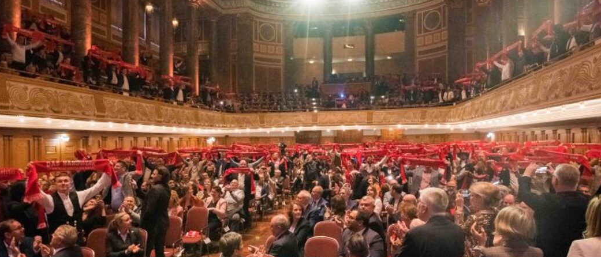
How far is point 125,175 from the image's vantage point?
636cm

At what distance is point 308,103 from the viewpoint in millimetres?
26060

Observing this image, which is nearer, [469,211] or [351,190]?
[469,211]

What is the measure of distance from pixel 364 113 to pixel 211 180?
1510 centimetres

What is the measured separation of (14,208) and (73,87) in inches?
316

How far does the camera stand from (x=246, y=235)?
8.32 meters

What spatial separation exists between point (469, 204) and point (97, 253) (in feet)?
14.8

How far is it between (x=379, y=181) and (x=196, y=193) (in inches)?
139

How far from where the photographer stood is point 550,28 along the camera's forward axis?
13.0 m

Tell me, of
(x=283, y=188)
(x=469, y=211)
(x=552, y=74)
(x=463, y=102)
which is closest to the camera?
(x=469, y=211)

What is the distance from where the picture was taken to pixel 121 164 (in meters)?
6.46

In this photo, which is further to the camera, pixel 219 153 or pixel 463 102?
pixel 463 102

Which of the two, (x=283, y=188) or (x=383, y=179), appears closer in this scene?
(x=383, y=179)

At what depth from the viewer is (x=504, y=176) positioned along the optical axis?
694cm

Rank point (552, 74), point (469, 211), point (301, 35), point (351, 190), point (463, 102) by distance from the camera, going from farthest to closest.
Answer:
1. point (301, 35)
2. point (463, 102)
3. point (552, 74)
4. point (351, 190)
5. point (469, 211)

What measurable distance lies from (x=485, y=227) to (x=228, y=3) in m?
26.0

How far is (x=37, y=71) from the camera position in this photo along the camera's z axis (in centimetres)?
1059

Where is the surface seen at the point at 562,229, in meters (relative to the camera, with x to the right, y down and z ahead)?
(1.80, 0.70, 3.21)

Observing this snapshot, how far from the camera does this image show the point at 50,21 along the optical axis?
14110 mm

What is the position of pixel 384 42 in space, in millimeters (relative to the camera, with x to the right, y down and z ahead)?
(5822, -6070, 31590)

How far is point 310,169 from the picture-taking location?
458 inches

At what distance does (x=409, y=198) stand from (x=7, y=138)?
391 inches

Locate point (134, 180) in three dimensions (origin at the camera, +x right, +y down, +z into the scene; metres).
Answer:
(-2.87, 0.90, 7.22)
